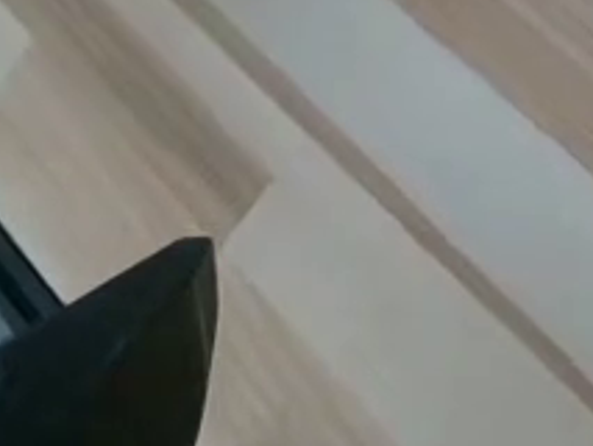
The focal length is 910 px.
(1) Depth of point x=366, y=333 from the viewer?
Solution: about 254 mm
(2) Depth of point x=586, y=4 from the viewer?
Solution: about 221 mm
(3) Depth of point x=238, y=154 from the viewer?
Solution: about 273 mm
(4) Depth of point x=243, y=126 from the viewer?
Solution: about 272 mm
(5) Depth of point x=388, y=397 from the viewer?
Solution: about 251 mm
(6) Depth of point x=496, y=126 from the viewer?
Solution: about 234 mm
